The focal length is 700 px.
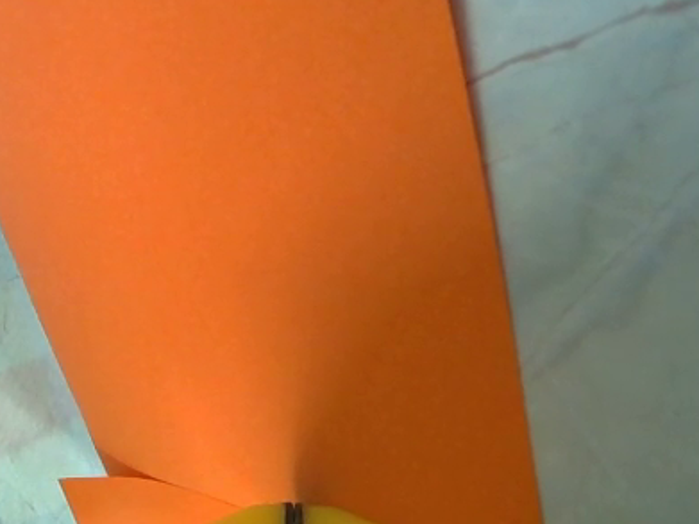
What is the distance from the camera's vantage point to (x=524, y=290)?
0.189 ft

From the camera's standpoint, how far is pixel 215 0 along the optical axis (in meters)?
0.070

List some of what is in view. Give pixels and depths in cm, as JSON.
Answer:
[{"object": "paper plane", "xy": [240, 206], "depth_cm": 7.9}]

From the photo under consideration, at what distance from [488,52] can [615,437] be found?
0.031m

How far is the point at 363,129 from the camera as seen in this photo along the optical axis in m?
0.063

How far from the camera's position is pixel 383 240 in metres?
0.066

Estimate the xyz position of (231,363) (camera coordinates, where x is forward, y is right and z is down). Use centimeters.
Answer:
(9.2, -1.6, 1.4)

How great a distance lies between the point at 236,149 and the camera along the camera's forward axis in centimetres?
7.6

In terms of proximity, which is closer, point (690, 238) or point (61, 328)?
point (690, 238)

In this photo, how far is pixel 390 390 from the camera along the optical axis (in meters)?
0.073

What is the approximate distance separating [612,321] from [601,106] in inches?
0.62

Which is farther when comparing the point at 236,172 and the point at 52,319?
the point at 52,319

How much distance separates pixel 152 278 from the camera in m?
0.099

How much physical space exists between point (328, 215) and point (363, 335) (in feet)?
0.042

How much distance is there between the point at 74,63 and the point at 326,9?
50 millimetres

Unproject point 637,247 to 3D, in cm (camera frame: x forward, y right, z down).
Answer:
(5.0, 2.0, -0.1)

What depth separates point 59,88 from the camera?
0.100 m

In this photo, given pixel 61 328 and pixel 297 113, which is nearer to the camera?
pixel 297 113
